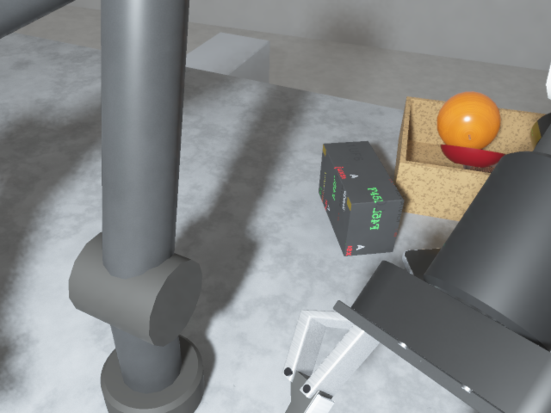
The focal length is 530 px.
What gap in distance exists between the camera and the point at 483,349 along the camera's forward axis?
22.7cm

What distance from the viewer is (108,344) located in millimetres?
525

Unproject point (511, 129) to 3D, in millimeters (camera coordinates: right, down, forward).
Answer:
(359, -117, 813)

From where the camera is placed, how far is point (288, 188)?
0.751 meters

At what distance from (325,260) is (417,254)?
11.0 cm

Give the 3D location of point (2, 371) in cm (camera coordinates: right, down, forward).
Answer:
(-25.6, 15.4, 49.7)

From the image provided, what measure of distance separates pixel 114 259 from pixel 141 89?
123 mm

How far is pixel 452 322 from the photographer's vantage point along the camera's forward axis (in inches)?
9.41

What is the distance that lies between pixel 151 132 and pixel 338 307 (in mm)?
155

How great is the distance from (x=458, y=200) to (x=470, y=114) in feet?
0.387

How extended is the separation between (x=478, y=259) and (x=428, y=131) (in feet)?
2.125

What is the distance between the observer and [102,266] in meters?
0.380

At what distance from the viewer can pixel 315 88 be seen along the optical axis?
2696 millimetres

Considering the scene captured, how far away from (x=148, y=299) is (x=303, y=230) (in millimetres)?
339

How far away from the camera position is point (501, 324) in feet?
0.747

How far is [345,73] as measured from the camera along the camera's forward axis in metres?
2.856

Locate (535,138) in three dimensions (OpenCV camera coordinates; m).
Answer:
(0.364, -0.096, 0.751)

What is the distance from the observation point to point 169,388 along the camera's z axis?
448 millimetres
